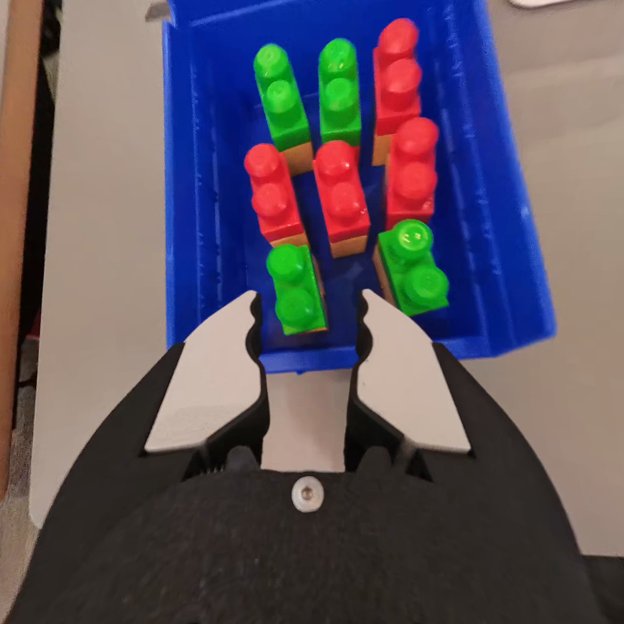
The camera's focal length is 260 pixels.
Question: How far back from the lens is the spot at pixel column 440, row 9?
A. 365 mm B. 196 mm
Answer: B. 196 mm

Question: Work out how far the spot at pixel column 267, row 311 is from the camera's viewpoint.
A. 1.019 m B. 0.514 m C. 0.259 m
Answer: C. 0.259 m

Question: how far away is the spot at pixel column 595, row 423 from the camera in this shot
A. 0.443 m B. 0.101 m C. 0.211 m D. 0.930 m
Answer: C. 0.211 m

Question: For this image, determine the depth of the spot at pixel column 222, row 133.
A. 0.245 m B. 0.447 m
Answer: A. 0.245 m

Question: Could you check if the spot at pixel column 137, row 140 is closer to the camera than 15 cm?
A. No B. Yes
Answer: A. No

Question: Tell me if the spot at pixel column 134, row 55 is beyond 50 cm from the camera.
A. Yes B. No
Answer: B. No

